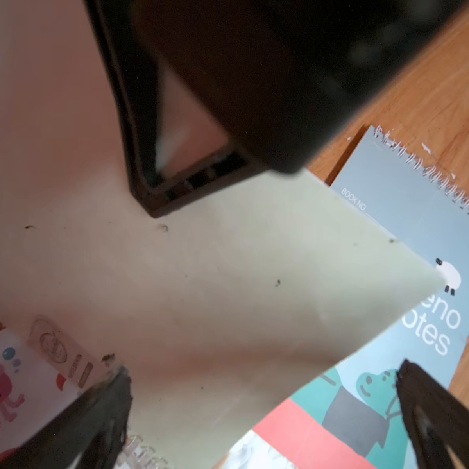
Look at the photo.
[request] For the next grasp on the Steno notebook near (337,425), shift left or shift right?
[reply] right
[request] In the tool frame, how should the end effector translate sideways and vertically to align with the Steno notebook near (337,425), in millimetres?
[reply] right: 58 mm / down: 109 mm
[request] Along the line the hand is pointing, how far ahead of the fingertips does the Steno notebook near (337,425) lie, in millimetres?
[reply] about 43 mm
